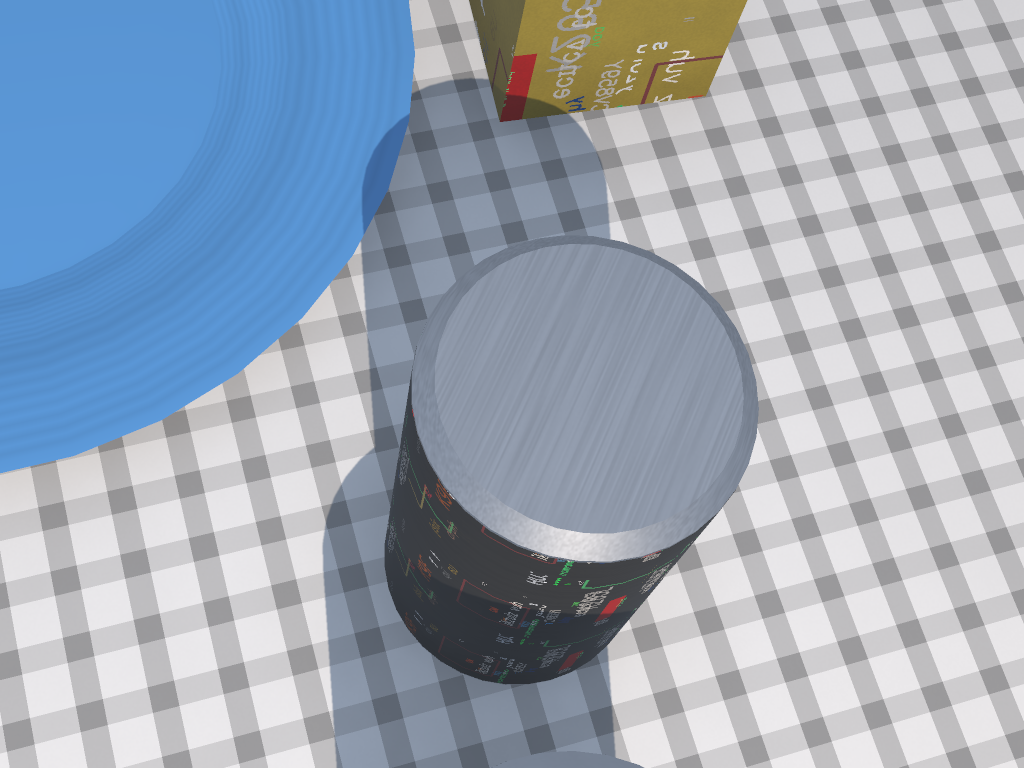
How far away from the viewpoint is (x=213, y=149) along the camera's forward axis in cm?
41.5

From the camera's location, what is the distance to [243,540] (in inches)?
14.91

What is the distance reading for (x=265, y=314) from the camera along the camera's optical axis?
1.272 ft

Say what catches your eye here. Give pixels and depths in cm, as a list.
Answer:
- can (560, 452): 26.7 cm

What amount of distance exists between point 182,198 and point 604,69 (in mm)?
124

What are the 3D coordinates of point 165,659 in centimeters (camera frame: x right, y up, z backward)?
(-8.6, -6.8, -36.5)

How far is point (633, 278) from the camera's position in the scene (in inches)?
11.13

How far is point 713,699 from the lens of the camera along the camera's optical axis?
378 mm

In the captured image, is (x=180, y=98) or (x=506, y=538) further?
(x=180, y=98)

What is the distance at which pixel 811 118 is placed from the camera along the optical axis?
1.477 feet

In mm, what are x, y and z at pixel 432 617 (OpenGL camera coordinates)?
(-18, -54, -340)

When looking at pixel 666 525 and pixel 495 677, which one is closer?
pixel 666 525

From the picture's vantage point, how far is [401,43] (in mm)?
424

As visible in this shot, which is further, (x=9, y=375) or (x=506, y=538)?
(x=9, y=375)

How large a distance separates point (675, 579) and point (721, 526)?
2.0 cm

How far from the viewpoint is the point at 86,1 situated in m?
0.430

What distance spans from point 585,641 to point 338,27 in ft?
0.650

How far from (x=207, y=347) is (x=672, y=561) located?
15.1 centimetres
